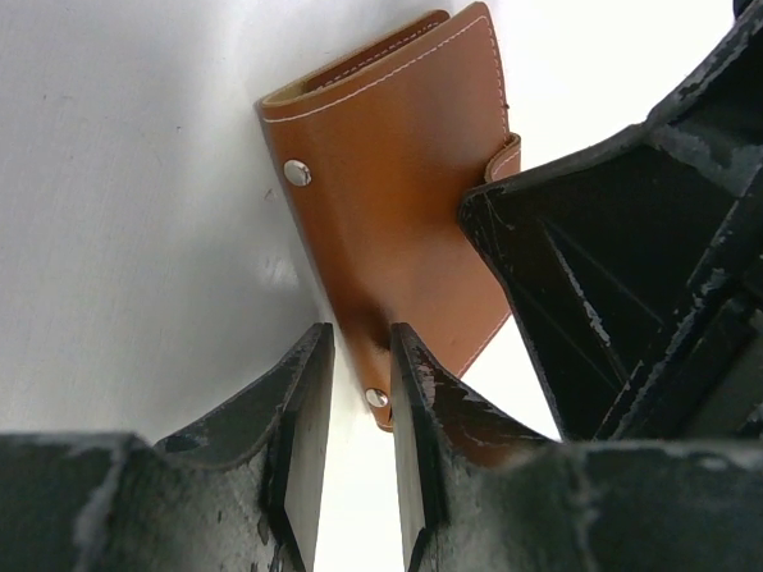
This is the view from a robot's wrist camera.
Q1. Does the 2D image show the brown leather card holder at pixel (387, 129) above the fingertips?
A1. Yes.

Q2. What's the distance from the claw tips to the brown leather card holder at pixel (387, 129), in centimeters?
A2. 5.4 cm from the fingertips.

